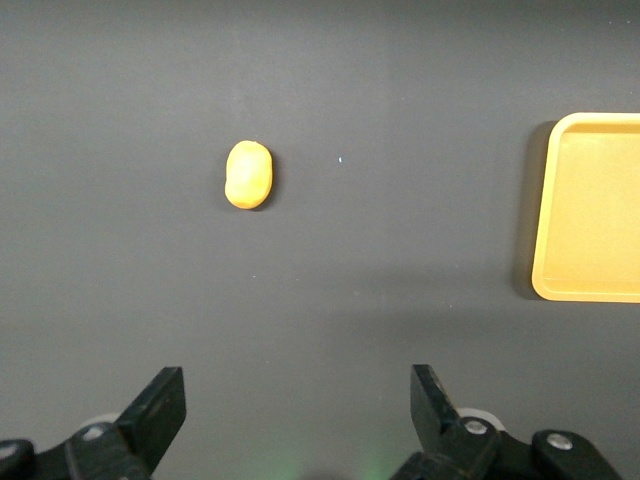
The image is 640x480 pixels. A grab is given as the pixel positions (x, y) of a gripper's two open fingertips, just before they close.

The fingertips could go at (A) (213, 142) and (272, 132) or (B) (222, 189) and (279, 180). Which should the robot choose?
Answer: B

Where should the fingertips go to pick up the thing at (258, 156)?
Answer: [[223, 173], [279, 176]]

